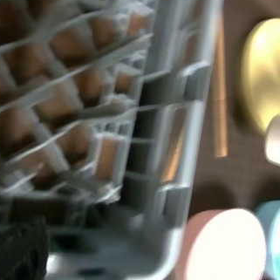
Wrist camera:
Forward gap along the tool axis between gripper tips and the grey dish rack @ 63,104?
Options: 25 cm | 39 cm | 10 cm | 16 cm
16 cm
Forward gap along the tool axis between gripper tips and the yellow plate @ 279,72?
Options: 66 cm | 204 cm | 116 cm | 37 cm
37 cm
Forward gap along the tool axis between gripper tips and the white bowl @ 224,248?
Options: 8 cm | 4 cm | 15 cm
15 cm
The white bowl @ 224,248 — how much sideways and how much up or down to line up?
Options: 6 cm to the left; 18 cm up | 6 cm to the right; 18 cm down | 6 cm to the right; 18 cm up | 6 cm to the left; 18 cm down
6 cm to the right; 18 cm down
